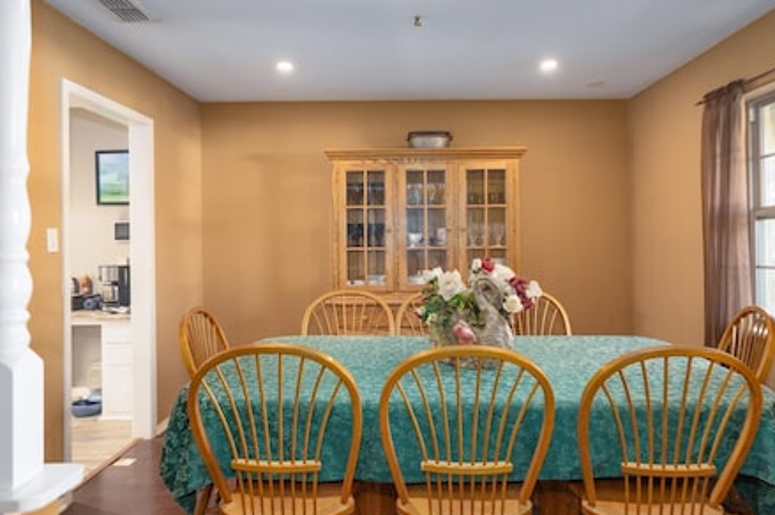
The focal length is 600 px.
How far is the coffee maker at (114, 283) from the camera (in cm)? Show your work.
Edges: (114, 264), (114, 308)
True size ≈ 35.0 cm
Size in the image = 308 - 264 = 44 px
Depth = focal length · true size / size in the image = 600 · 35.0 / 44 = 477.3 cm
